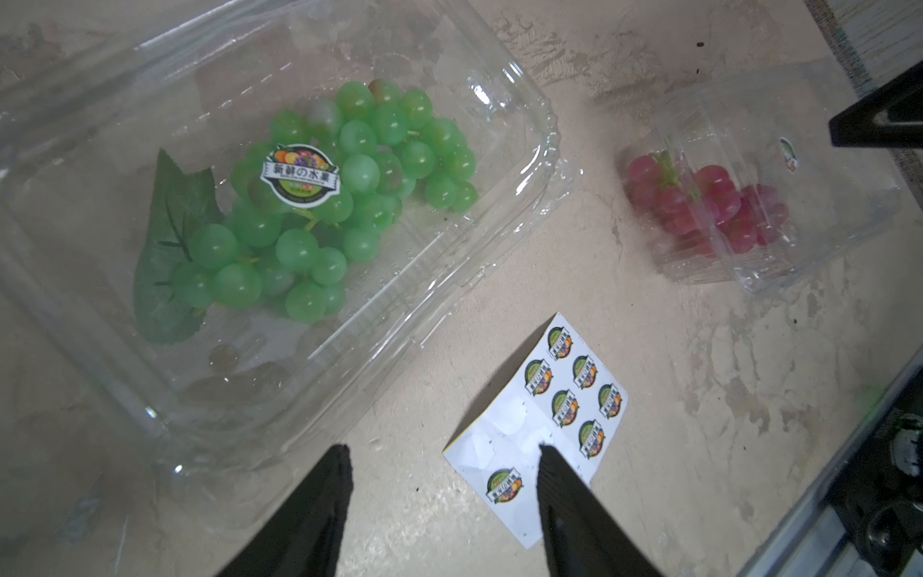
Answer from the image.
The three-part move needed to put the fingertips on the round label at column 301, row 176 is 2.0 inches to the left, 2.6 inches up and 2.1 inches forward.
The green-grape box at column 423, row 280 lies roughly 4.7 inches from the fingertips.
